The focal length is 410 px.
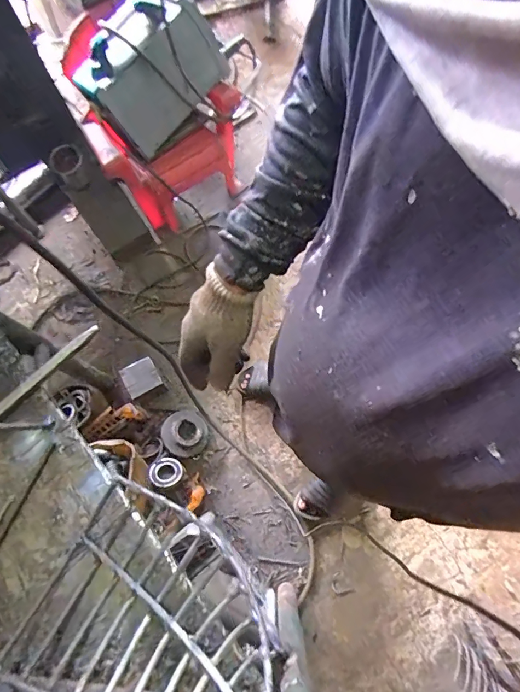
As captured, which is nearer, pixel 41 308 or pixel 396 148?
pixel 396 148

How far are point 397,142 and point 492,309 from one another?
0.092m

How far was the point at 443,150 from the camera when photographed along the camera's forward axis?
18.0 centimetres

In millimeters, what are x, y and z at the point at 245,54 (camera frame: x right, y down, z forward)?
(-53, -1058, 1478)

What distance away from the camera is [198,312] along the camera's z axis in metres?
0.442

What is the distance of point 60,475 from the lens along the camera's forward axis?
37.7cm

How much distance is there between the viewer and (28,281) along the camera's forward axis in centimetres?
137.4

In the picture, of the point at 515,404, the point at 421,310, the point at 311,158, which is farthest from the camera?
the point at 311,158

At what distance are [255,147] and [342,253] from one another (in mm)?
1587

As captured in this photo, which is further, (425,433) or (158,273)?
(158,273)

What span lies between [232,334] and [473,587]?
1151 millimetres

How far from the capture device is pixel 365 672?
1080 mm

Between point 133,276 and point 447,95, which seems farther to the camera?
point 133,276

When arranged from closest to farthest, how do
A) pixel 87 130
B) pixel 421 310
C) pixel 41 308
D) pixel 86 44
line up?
pixel 421 310, pixel 86 44, pixel 87 130, pixel 41 308

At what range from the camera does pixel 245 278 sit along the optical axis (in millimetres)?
426

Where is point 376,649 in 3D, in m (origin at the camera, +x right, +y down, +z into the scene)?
(0.315, 0.818, 1.100)

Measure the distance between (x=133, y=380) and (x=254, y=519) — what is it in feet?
1.757

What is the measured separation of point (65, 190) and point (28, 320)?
484 millimetres

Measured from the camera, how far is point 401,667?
1083 mm

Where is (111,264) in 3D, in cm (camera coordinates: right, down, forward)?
(-52.1, -28.7, 143.2)

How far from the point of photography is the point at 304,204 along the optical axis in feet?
1.337

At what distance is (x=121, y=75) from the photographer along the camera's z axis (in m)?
1.094

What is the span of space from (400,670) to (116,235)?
149.2cm
